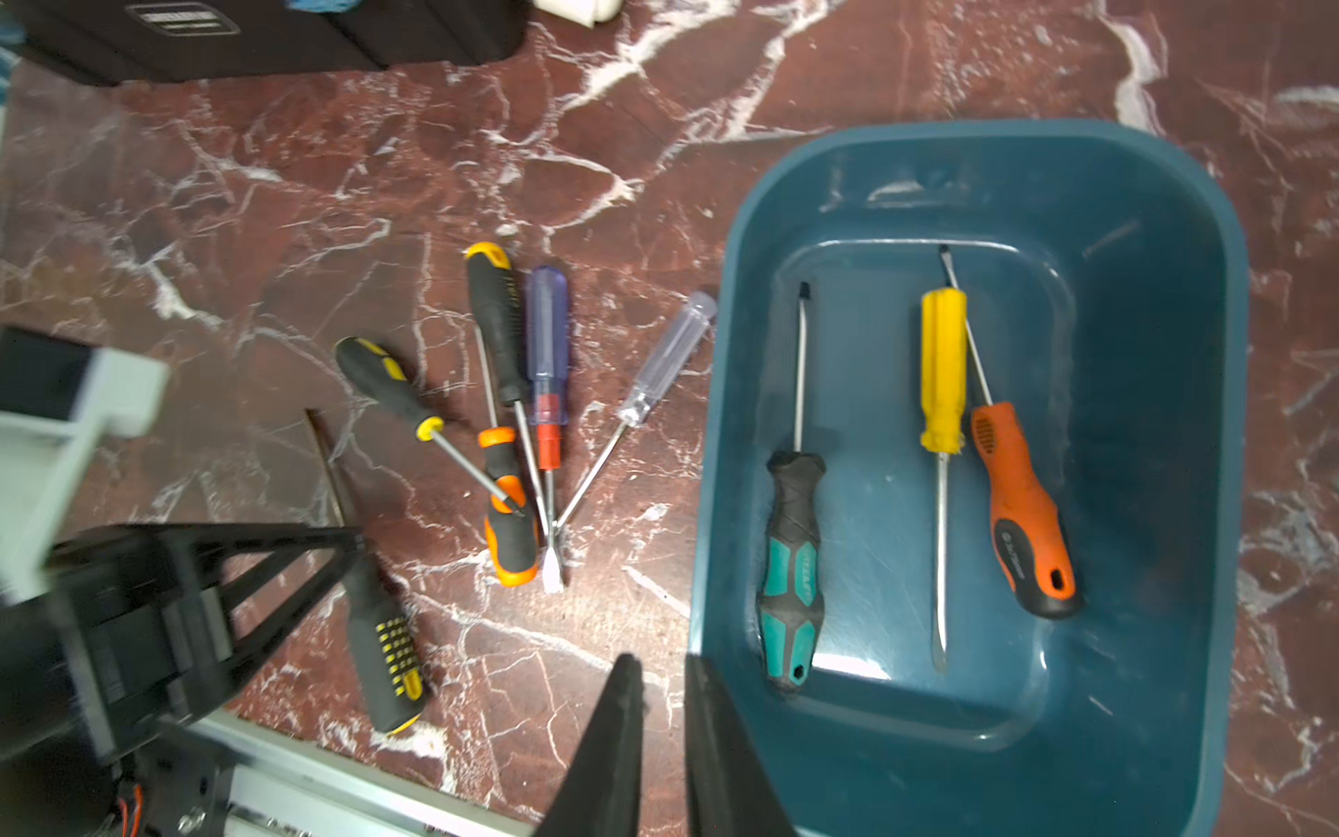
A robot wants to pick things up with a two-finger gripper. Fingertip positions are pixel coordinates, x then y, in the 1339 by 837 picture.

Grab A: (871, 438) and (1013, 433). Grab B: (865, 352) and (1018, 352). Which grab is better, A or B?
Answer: B

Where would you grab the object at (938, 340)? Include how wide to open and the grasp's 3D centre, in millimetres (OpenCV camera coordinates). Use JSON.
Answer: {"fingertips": [[887, 383], [994, 377]], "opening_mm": 45, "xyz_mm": [131, -14, 217]}

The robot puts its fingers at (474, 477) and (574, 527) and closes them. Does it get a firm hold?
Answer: No

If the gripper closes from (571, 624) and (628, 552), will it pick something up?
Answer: No

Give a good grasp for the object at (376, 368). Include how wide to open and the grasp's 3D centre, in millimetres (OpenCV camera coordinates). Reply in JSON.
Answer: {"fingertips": [[487, 372], [583, 426]], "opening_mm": 67, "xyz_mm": [-70, -7, 267]}

